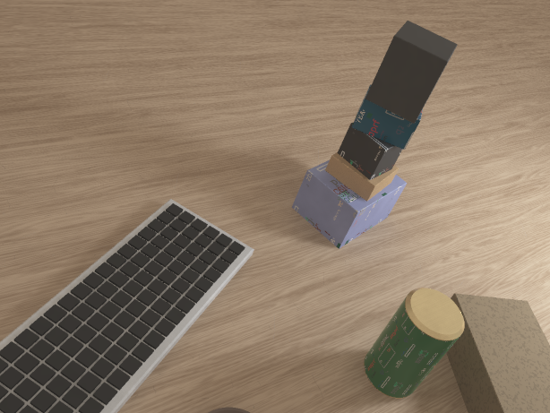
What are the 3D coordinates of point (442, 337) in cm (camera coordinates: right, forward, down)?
(16.7, 59.3, 13.0)

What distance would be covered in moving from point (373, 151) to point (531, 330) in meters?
0.293

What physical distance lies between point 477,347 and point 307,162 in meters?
0.394

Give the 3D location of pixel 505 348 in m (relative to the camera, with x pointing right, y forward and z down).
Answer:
(0.270, 0.696, 0.165)

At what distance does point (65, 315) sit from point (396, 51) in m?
0.462

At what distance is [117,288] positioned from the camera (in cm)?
64.9

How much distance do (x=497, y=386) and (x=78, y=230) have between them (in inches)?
20.08

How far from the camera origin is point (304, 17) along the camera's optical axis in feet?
4.426

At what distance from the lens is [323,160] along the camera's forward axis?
0.964 m

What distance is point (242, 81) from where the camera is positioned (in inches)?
42.12

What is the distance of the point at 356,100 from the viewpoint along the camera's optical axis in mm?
1138

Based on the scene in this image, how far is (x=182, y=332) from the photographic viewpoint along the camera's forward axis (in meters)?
0.638

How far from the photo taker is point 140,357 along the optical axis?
1.961 feet

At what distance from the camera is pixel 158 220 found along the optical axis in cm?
73.9
